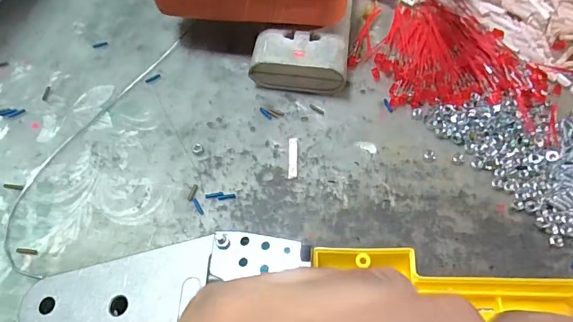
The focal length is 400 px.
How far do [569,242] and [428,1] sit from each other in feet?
0.65

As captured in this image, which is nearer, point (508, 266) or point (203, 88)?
point (508, 266)

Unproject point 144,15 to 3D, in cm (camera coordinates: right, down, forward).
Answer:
(-10.8, -11.1, 30.7)

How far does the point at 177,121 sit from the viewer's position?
10.30 inches

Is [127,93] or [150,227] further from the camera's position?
[127,93]

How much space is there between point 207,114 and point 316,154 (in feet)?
0.25

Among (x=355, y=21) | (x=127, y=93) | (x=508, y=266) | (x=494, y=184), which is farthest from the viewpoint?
(x=355, y=21)

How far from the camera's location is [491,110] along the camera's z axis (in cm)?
26.3

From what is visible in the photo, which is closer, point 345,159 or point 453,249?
point 453,249

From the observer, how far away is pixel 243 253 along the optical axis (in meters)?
0.19

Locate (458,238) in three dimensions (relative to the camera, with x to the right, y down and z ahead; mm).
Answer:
(98, 44, 228)

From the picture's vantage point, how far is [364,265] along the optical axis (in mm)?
192

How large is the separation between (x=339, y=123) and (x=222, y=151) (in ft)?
0.26

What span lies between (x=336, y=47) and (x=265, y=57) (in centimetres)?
4.7

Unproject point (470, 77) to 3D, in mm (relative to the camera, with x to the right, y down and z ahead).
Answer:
(125, -57, 274)

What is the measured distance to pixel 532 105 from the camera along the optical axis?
0.885ft

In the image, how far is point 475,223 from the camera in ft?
0.77

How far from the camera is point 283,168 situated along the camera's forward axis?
24.8cm

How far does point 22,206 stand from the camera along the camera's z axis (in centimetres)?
23.1

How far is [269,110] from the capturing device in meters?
0.27

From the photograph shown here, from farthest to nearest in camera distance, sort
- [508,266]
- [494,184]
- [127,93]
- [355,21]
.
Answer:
[355,21]
[127,93]
[494,184]
[508,266]

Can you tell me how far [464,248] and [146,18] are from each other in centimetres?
27.2

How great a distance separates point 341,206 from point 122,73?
0.18 m
